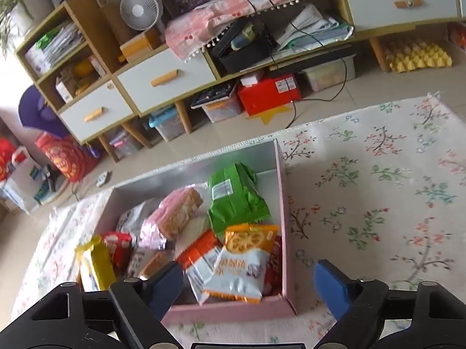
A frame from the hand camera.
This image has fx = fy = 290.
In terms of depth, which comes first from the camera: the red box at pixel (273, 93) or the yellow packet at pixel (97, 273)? The nearer one is the yellow packet.
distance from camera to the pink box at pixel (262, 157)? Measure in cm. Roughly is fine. 35 cm or so.
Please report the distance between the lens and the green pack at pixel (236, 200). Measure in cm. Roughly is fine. Maybe 27 cm.
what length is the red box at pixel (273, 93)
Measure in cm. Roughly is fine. It's about 22 cm long.
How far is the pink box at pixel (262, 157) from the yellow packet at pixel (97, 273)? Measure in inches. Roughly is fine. About 9 in apart.
